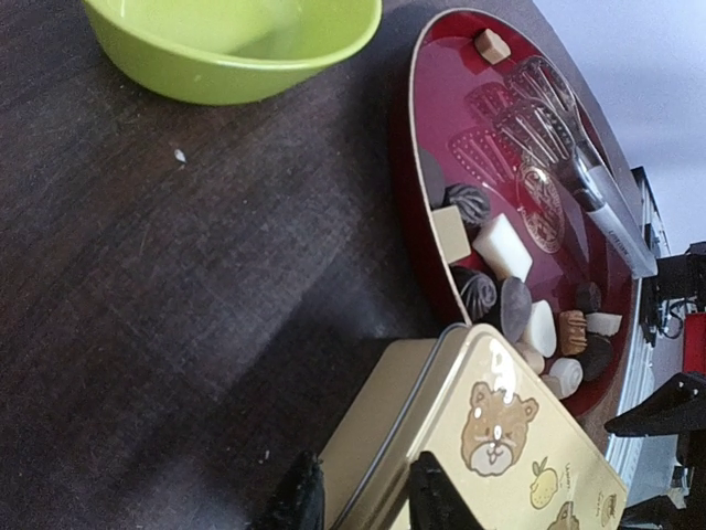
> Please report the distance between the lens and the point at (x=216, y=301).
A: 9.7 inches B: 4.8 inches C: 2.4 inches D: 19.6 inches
B
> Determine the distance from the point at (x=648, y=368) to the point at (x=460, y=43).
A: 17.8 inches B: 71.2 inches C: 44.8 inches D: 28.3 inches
A
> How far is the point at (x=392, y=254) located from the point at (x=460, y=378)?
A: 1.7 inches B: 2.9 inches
B
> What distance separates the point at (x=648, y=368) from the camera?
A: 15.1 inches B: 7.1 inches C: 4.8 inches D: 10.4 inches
A
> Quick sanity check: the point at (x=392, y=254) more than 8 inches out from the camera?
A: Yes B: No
B
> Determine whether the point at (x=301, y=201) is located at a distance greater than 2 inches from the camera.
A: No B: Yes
B
